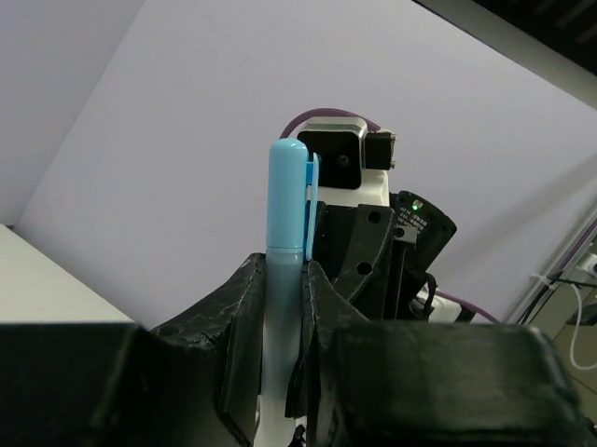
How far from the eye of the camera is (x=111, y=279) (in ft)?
2.699

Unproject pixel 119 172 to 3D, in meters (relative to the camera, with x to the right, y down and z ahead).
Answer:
(-0.398, -0.121, 0.812)

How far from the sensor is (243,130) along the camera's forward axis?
780 millimetres

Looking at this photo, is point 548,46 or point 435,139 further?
point 548,46

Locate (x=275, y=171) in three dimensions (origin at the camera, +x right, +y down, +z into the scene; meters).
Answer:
(-0.008, -0.020, 0.133)

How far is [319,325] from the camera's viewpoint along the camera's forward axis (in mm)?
82

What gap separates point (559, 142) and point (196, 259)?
2.560 ft

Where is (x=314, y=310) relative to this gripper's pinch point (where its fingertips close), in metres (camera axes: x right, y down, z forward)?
(0.010, 0.004, -0.057)

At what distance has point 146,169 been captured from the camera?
2.643ft

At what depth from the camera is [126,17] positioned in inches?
30.10

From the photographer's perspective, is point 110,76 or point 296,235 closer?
point 296,235

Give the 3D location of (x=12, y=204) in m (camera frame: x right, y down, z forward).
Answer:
(-0.629, -0.049, 0.797)

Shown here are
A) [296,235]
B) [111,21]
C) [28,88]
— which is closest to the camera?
[296,235]

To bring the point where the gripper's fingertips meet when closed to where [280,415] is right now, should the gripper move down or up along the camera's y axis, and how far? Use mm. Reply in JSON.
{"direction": "down", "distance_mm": 57}

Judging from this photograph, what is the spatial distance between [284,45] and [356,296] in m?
0.720

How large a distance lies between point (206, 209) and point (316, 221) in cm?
62.0

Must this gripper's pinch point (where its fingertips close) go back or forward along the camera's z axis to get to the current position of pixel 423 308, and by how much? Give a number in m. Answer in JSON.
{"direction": "forward", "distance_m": 0.191}

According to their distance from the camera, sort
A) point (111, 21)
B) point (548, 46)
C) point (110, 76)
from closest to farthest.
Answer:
point (111, 21)
point (110, 76)
point (548, 46)

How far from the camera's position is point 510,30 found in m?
2.574

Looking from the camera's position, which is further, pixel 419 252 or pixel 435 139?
pixel 435 139

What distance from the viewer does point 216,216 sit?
0.793m

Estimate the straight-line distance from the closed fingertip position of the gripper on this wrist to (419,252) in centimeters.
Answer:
16.4

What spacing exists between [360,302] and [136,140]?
76.1 centimetres

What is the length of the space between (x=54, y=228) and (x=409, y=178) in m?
0.798

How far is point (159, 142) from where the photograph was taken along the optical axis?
800 mm

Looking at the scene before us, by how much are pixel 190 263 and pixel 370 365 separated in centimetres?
80.6

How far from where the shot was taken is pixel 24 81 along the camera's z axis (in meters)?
0.653
